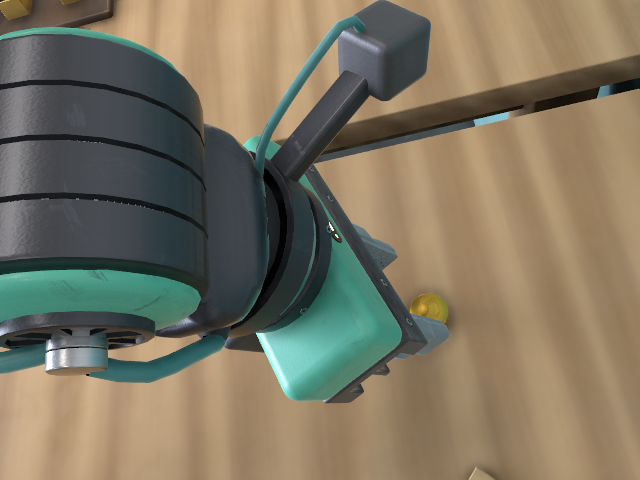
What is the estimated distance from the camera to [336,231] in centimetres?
24.7

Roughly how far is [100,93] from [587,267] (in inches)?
13.18

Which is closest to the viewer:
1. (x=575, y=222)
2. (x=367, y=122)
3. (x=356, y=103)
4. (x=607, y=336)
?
(x=356, y=103)

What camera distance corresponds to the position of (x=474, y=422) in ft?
1.174

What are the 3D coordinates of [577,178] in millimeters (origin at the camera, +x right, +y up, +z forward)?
(180, 43, 415)

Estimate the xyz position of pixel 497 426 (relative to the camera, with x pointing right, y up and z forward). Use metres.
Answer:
(0.106, -0.112, 0.354)

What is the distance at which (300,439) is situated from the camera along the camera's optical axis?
1.230 ft

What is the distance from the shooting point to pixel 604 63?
45.4 centimetres

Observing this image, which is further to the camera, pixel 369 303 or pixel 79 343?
pixel 369 303

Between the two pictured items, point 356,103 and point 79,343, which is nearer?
point 79,343

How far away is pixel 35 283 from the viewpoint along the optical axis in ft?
0.431

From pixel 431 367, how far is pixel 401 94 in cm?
22.4

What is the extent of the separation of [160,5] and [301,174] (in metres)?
0.461

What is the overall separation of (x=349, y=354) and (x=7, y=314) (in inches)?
4.53

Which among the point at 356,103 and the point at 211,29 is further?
the point at 211,29

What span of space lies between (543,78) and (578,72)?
0.027m

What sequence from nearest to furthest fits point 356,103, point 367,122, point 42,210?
1. point 42,210
2. point 356,103
3. point 367,122

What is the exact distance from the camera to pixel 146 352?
425mm

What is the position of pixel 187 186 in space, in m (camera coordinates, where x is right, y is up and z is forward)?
(-0.036, 0.014, 0.159)

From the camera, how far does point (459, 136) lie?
45.0 cm

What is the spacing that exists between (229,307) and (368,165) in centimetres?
28.8

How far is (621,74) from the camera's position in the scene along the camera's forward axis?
0.467 metres

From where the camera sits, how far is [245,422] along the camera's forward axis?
1.270 ft
